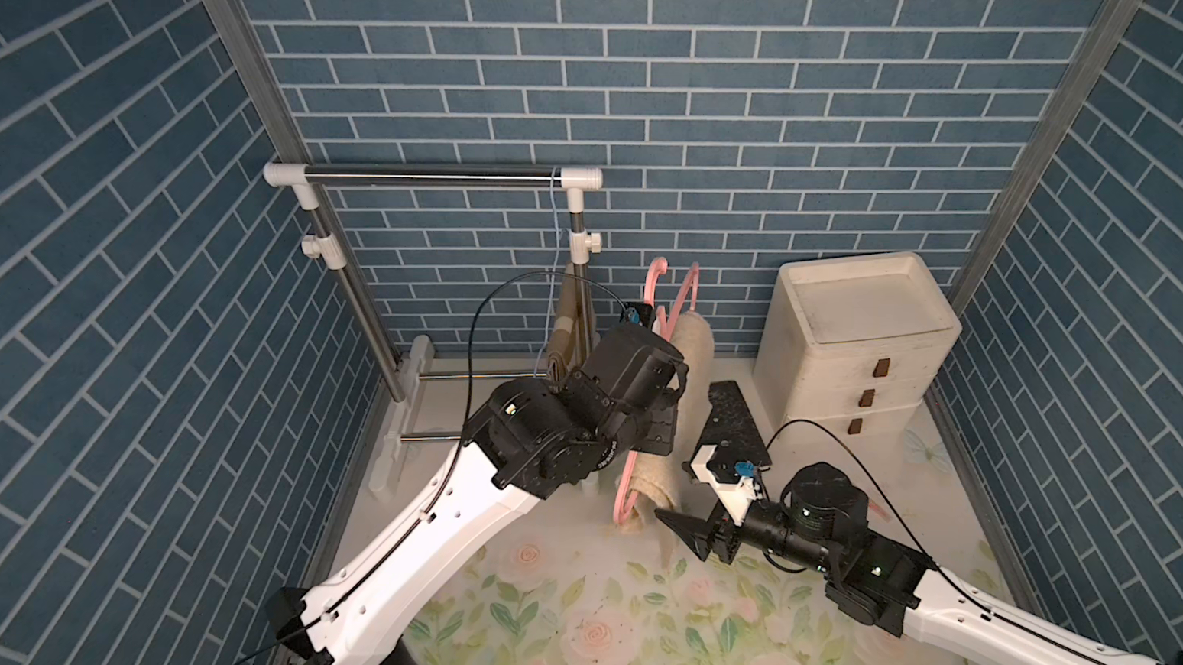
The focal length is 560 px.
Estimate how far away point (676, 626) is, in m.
0.867
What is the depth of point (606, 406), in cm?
43.6
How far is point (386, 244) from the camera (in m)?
1.052
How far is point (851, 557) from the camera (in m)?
0.581
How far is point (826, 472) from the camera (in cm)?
56.0
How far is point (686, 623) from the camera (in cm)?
86.9
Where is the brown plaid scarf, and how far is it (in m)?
(578, 322), 0.939 m
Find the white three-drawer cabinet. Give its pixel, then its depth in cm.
(850, 348), 90.9 cm
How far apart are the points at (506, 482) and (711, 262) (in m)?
0.797
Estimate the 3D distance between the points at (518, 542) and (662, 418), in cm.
50.5
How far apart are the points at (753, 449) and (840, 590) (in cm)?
50.9
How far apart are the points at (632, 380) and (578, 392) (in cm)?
4.5
